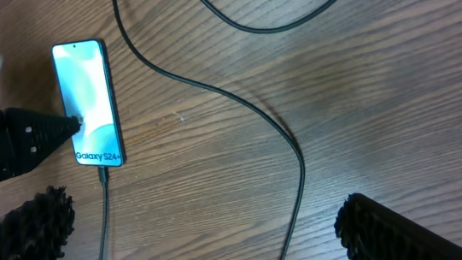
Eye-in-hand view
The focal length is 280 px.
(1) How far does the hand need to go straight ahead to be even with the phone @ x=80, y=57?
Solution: roughly 24.7 centimeters
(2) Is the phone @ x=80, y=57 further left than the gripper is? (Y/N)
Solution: Y
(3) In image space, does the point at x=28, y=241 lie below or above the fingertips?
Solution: below
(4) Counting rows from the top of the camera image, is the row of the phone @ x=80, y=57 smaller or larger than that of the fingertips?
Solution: smaller
